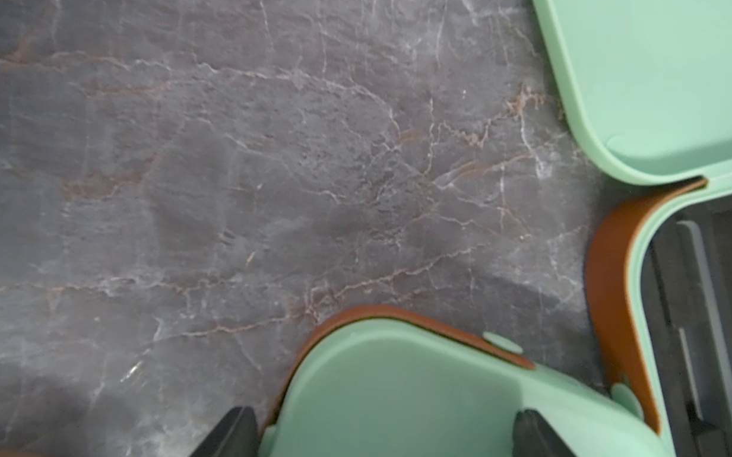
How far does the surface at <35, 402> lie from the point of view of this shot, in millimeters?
109 millimetres
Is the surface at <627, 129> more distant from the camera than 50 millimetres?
yes
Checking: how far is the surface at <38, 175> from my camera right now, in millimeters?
109 millimetres
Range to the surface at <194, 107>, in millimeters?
112 millimetres
